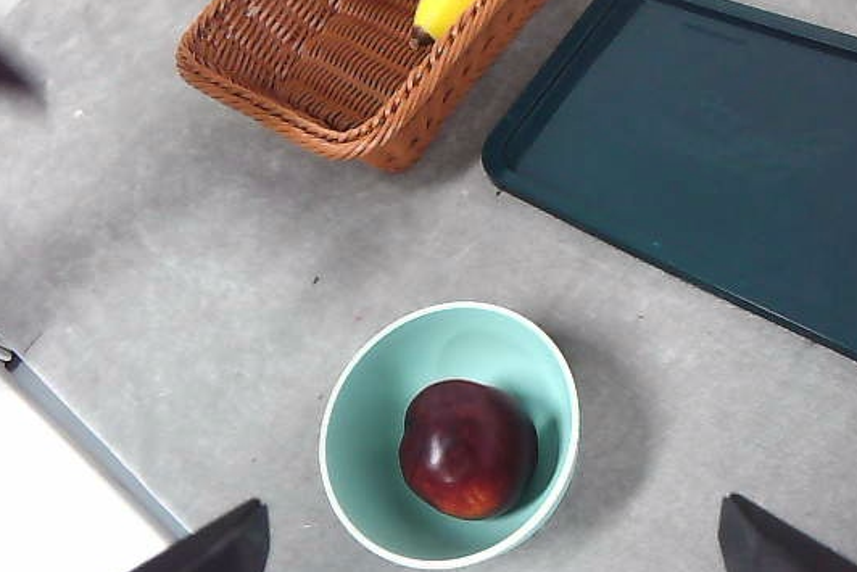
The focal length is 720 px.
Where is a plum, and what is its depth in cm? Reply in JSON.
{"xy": [466, 447], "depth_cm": 30.7}
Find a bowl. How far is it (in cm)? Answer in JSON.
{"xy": [353, 397], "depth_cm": 35.8}
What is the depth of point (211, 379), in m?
0.434
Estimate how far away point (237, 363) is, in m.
0.433
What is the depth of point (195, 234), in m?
0.487
